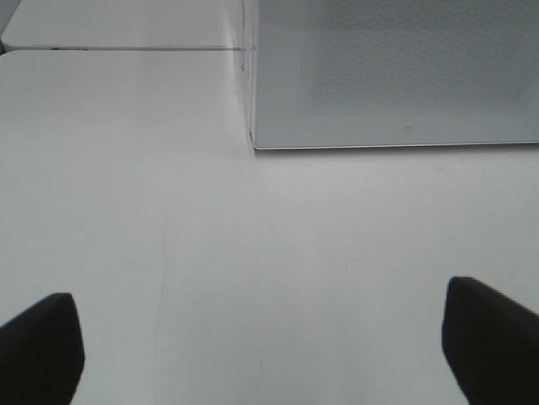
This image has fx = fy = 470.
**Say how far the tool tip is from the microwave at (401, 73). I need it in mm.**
407 mm.

